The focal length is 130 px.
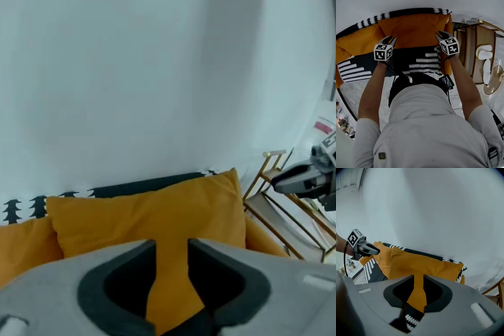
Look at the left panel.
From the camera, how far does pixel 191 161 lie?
437 millimetres

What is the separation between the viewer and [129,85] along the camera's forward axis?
0.225m

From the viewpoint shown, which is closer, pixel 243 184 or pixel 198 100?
pixel 198 100

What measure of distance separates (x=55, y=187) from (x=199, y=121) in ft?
1.289

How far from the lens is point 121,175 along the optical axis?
0.326m

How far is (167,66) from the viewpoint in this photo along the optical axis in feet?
0.777

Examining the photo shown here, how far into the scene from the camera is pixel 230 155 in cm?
55.7

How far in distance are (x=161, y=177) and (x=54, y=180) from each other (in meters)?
0.275

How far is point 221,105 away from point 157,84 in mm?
215

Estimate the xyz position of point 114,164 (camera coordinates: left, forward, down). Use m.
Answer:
(0.124, 0.300, -0.008)

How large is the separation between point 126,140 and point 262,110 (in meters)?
0.581

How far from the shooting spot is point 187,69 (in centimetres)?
25.9

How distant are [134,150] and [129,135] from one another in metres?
0.040

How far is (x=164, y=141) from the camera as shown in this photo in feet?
1.117

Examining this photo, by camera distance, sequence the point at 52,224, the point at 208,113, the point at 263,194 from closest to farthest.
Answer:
the point at 52,224 < the point at 208,113 < the point at 263,194

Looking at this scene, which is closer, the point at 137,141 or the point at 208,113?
the point at 137,141

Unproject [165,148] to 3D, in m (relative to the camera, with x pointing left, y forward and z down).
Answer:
(0.006, 0.353, -0.053)

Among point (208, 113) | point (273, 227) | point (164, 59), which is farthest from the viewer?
point (273, 227)

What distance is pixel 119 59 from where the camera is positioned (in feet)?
0.628

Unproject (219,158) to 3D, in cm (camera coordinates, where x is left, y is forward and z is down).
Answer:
(-20.4, 51.9, -3.9)

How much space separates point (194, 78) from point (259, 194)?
0.924 meters

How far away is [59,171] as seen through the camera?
23.6cm
